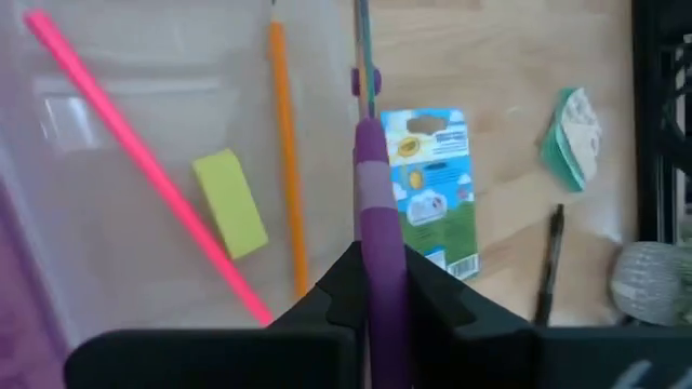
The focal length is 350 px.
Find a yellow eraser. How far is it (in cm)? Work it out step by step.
Location: (217, 168)
Endpoints: (212, 154), (252, 251)
Size in the image = √((252 - 212)² + (251 - 154)²) = 105 px
Real size ≈ 5.0 cm
Depth = focal length · real size / size in the image = 350 · 5.0 / 105 = 16.7 cm
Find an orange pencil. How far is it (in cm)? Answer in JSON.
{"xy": [277, 39], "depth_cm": 17.7}
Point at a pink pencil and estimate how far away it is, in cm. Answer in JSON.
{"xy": [37, 19], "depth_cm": 12.9}
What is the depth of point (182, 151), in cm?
16.2
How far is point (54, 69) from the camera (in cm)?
13.5
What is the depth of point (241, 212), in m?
0.168
